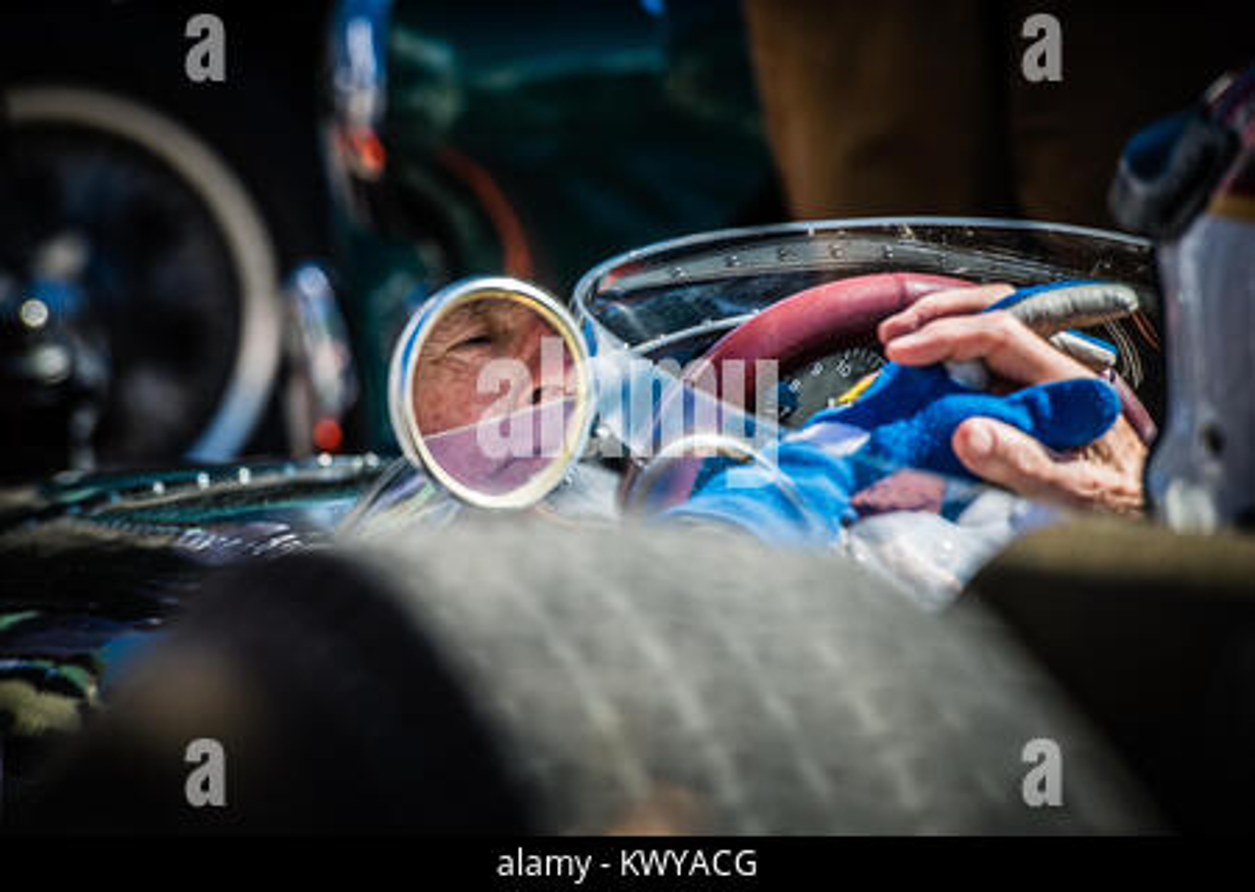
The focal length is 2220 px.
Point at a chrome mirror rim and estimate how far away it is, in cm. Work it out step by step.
Pixel: (411, 369)
Edges: (458, 282), (525, 505)
Size in pixels = √((525 − 458)² + (505 − 282)²) = 233 px
Actual size ≈ 10.9 cm
Distance from the camera = focal length × actual size / size in pixels = 2220 × 10.9 / 233 = 103.9 cm
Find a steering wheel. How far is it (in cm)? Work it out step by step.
Pixel: (799, 338)
Edges: (620, 489), (963, 280)
Size in pixels = √((963 − 620)² + (489 − 280)²) = 402 px
Actual size ≈ 19.5 cm
Distance from the camera = focal length × actual size / size in pixels = 2220 × 19.5 / 402 = 107.7 cm
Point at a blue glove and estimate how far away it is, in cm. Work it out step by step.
Pixel: (891, 447)
Edges: (667, 514), (1103, 380)
Size in pixels = √((1103 − 667)² + (514 − 380)²) = 456 px
Actual size ≈ 20.7 cm
Distance from the camera = focal length × actual size / size in pixels = 2220 × 20.7 / 456 = 100.8 cm
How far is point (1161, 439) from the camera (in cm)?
98.9
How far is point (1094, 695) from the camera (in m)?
0.90
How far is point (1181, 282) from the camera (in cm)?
99.1
